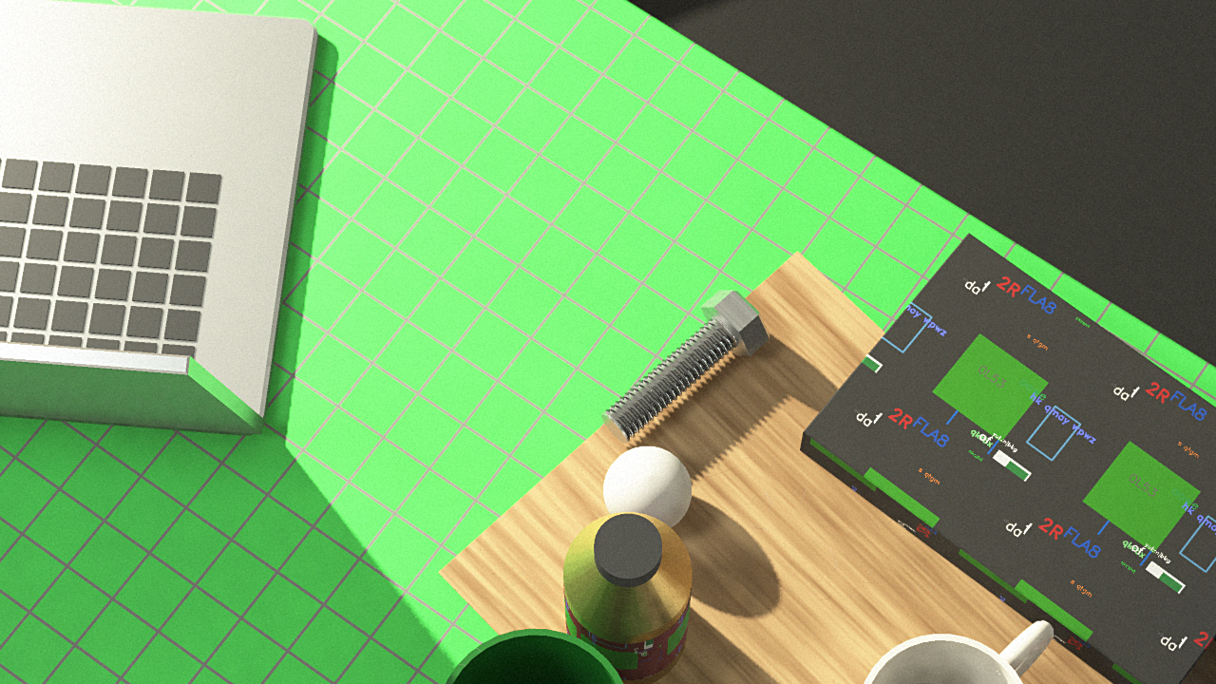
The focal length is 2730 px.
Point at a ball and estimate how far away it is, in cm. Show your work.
Location: (649, 484)
Edges: (606, 474), (691, 494)
Apparent span = √((691 - 606)² + (494 - 474)²) = 87 px
True span ≈ 4.2 cm
Distance = focal length × true span / apparent span = 2730 × 4.2 / 87 = 131.8 cm
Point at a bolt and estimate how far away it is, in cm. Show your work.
Location: (690, 362)
Edges: (611, 431), (753, 307)
Apparent span = √((753 - 611)² + (431 - 307)²) = 189 px
True span ≈ 9.4 cm
Distance = focal length × true span / apparent span = 2730 × 9.4 / 189 = 135.8 cm
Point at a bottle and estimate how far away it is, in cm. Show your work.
Location: (630, 594)
Edges: (564, 598), (690, 598)
Apparent span = 690 - 564 = 126 px
True span ≈ 5.6 cm
Distance = focal length × true span / apparent span = 2730 × 5.6 / 126 = 121.3 cm
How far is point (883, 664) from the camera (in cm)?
123.0
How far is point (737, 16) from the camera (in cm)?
231.2
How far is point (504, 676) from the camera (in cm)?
126.0
